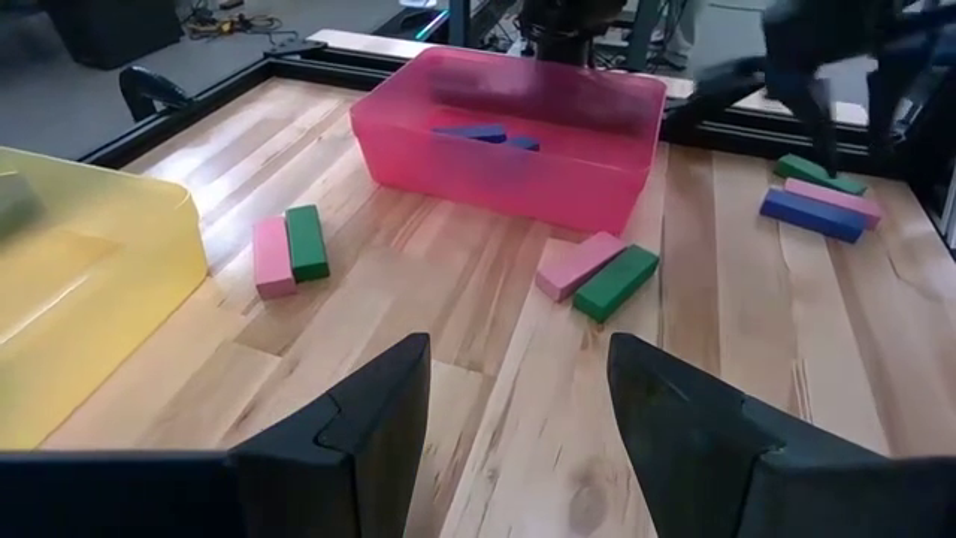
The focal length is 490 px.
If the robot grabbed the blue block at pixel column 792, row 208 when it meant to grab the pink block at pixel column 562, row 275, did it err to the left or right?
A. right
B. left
A
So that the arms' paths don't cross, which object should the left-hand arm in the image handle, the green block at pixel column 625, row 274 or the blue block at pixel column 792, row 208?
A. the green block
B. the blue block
A
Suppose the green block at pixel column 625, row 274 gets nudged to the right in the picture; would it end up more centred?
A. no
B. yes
A
